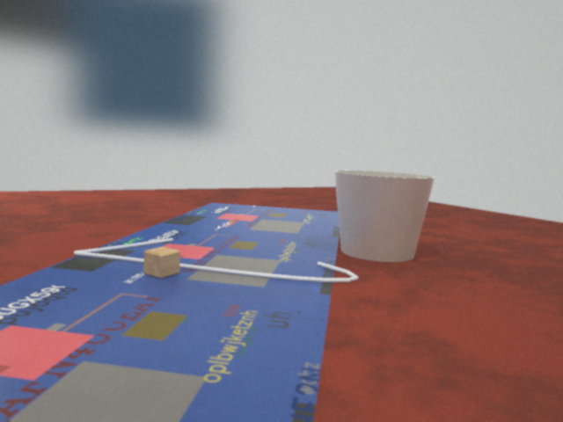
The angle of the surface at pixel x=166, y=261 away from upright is 0 deg.
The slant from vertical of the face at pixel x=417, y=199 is 9 deg.
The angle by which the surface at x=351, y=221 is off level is 81 deg.
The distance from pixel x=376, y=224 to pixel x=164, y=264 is 19.9 centimeters.
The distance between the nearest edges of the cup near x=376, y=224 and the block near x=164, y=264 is 17.1 centimeters.
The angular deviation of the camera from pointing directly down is 82 deg.
